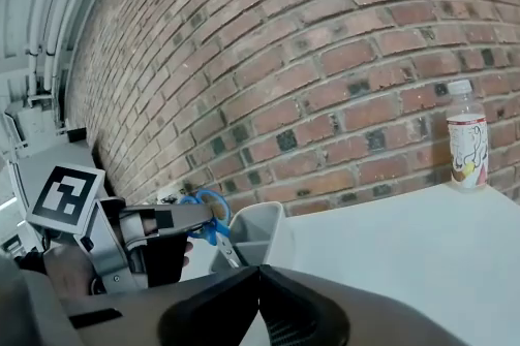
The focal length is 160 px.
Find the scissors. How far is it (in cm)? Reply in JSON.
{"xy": [214, 230], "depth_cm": 19.4}
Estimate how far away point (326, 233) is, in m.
0.262
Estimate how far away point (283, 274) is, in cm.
9.2
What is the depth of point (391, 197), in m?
0.261
